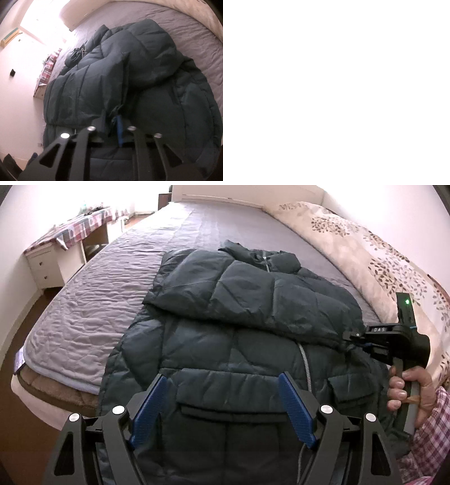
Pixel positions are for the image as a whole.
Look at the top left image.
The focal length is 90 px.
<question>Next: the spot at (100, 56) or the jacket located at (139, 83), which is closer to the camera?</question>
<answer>The jacket located at (139, 83).</answer>
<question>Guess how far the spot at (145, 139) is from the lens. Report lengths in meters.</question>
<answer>0.062 meters.</answer>
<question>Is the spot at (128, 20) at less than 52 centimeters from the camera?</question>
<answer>Yes.</answer>
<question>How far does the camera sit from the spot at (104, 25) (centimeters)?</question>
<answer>28.7 centimeters.</answer>
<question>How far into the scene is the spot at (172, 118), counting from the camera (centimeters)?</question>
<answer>8.8 centimeters.</answer>
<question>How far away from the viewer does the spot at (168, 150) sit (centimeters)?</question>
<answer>4.7 centimeters.</answer>
